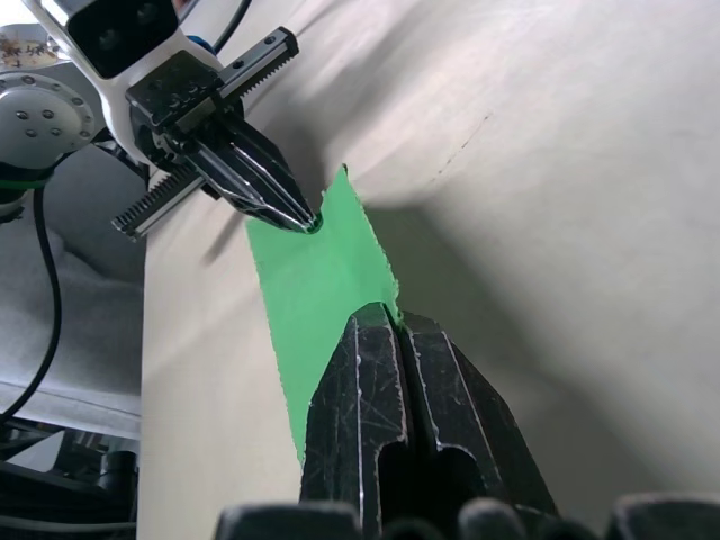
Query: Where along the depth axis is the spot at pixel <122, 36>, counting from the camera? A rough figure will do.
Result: 18 cm
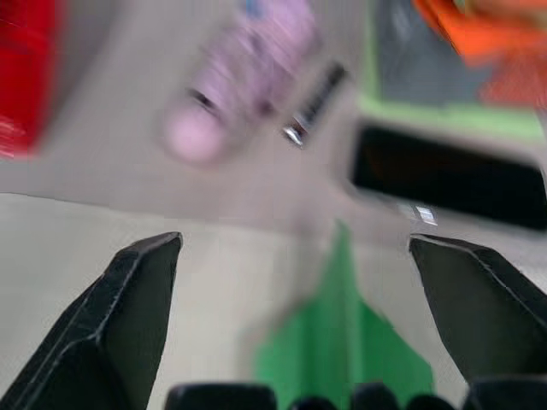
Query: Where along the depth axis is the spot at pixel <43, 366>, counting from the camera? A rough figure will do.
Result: 5 cm
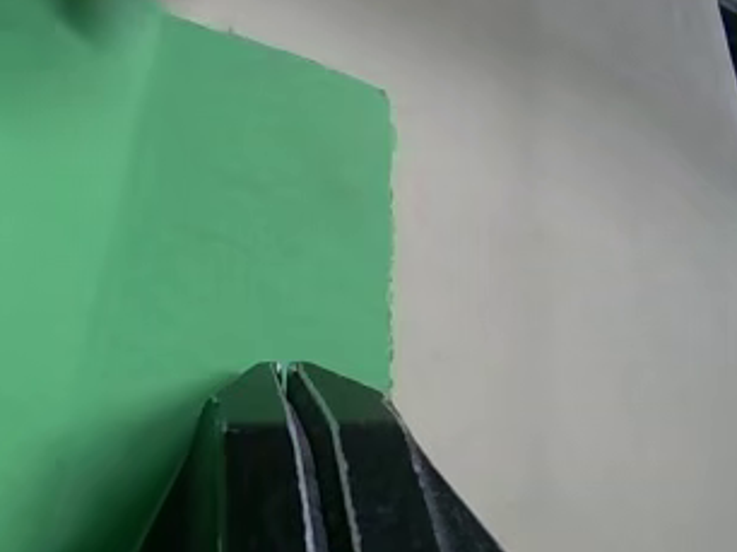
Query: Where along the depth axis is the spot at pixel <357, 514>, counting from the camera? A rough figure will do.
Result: 7 cm
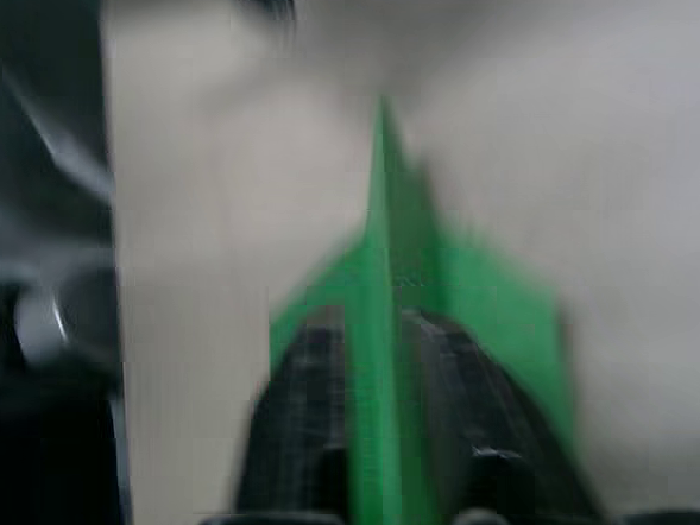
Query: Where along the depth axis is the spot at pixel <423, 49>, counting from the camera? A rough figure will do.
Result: 19 cm
